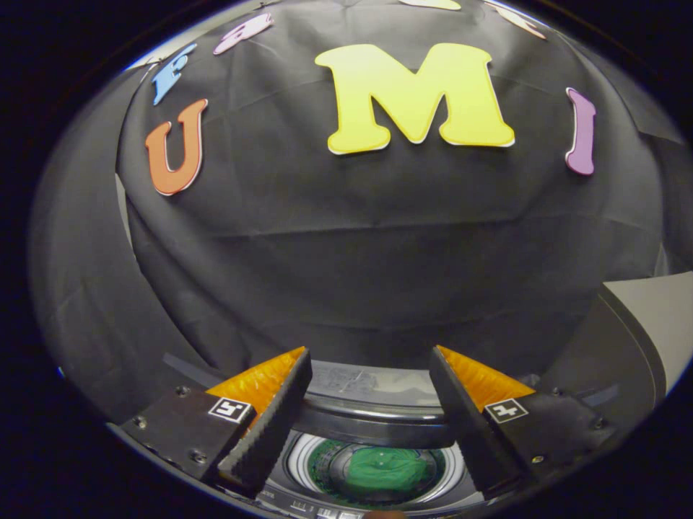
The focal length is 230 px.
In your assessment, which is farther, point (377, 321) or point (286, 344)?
point (286, 344)

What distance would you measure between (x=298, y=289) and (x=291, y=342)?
10.88 inches

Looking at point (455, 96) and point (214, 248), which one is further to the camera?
point (214, 248)

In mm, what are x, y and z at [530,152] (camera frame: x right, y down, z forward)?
(347, -246, 292)

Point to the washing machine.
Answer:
(376, 425)

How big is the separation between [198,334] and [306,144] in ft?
3.034

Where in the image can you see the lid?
(618, 353)

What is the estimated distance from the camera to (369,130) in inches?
13.86

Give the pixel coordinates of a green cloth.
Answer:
(389, 470)

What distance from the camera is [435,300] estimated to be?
523mm

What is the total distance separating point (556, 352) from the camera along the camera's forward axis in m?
0.529

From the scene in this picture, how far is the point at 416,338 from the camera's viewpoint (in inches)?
23.72

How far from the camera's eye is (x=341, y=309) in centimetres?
60.3

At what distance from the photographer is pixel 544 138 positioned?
0.262 m

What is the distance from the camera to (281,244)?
0.540 meters

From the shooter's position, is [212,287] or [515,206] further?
[212,287]

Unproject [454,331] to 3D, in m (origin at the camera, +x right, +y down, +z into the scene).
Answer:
(0.294, 0.233, 0.565)

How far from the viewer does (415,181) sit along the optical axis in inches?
15.38

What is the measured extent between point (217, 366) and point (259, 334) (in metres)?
0.414

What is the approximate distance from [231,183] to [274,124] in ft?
0.639
